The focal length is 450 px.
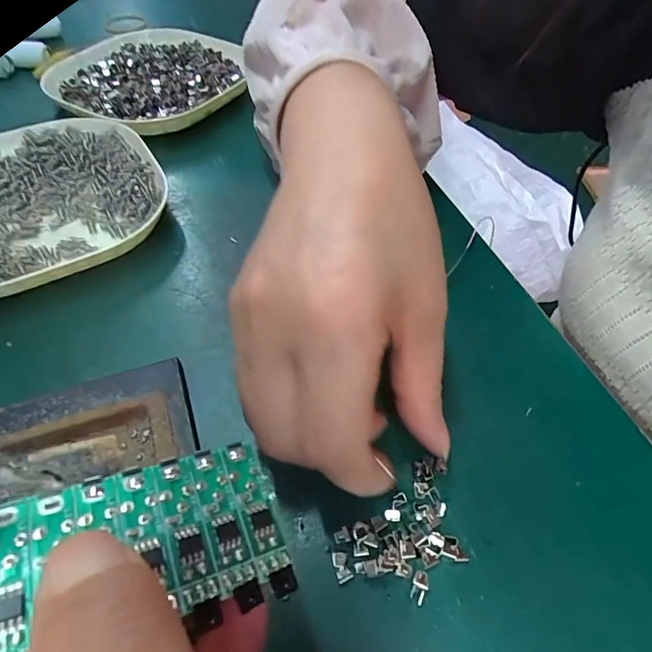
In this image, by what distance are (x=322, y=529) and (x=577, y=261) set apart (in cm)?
20.9

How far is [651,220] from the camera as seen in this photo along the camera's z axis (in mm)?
214

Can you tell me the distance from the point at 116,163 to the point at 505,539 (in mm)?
296

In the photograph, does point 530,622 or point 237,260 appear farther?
point 237,260

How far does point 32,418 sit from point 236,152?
22.9 cm

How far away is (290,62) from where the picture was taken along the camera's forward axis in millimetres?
214

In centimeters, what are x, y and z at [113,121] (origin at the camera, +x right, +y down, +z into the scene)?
(-14.1, -13.5, 30.0)

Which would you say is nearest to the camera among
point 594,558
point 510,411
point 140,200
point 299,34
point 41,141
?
point 594,558

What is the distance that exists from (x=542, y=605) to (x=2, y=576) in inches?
6.17

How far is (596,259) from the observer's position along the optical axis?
0.25 m

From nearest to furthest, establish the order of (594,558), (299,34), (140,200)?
(594,558), (299,34), (140,200)

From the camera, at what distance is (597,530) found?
0.554 ft

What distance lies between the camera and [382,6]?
0.755 feet

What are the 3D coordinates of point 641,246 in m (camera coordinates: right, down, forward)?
(0.151, -0.038, 0.217)

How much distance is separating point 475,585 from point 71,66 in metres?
0.44

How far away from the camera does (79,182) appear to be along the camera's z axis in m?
0.28

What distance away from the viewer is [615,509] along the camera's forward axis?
0.17 metres

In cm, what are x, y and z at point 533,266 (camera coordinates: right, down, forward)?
(28.6, -8.2, 62.2)

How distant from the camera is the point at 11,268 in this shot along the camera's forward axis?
23.8cm

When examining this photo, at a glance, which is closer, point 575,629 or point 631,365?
point 575,629

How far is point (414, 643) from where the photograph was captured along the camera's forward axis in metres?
0.15

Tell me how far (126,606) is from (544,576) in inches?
5.79

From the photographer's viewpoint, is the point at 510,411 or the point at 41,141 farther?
the point at 41,141
